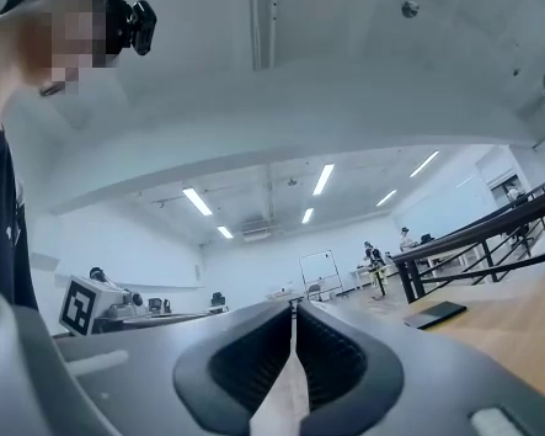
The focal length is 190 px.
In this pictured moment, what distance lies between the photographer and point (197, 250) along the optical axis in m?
6.066

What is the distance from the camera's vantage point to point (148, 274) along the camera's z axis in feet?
12.763

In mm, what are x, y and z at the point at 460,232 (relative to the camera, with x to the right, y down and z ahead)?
(1036, 92, 732)

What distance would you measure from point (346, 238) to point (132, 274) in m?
6.062

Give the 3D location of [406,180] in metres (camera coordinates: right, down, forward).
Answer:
(4.309, -1.199, 5.016)

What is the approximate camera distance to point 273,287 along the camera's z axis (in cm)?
569.5

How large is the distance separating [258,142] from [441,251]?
1.678 meters

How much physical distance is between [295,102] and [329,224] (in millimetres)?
4927

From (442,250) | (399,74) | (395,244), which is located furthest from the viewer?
(395,244)

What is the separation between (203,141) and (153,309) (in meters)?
3.467

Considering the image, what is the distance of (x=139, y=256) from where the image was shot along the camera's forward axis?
373.8 centimetres

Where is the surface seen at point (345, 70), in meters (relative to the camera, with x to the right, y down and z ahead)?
(0.938, -1.999, 1.976)

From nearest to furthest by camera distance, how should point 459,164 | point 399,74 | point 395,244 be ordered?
1. point 399,74
2. point 459,164
3. point 395,244

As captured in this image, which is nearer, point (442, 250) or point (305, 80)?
point (442, 250)

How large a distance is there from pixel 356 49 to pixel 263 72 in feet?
4.576

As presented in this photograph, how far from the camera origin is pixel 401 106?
5.989 ft

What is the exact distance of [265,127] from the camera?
168.4cm

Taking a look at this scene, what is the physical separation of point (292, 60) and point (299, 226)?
4833 millimetres

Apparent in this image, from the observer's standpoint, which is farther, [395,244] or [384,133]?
[395,244]

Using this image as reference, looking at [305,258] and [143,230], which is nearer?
[143,230]

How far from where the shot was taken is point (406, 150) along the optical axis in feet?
13.146

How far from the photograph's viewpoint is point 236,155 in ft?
5.232

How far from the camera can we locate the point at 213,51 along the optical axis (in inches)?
66.31
